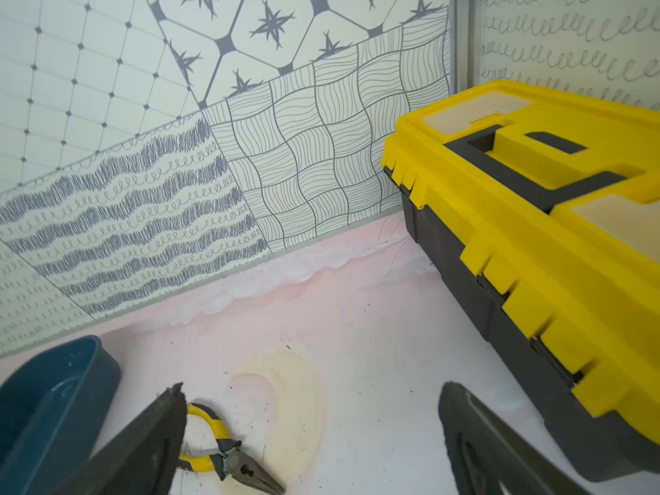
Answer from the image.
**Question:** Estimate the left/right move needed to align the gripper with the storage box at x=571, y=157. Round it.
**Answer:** 0.19 m right

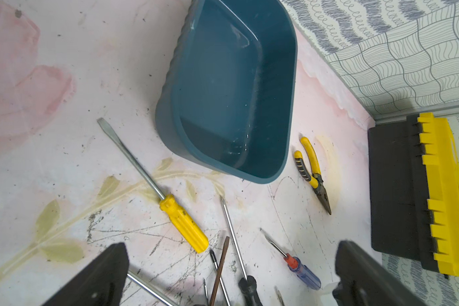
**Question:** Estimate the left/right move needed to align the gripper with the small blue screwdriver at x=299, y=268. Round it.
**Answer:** 0.10 m right

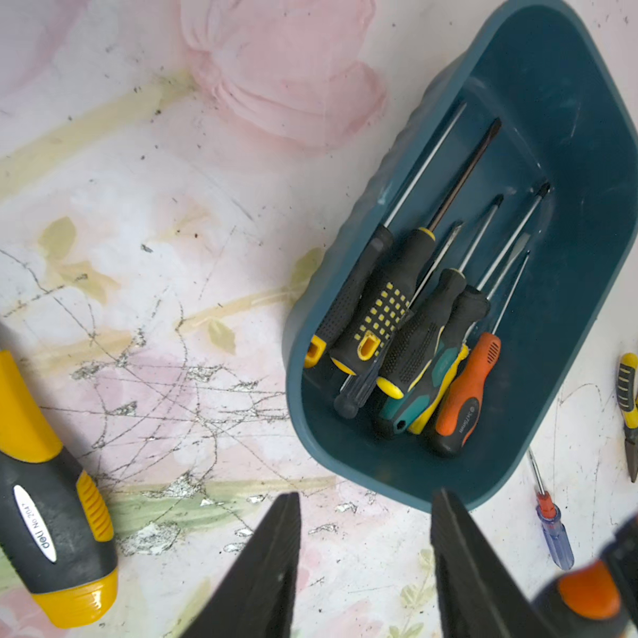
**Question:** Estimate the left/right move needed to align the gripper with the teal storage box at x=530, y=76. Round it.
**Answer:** 0.10 m right

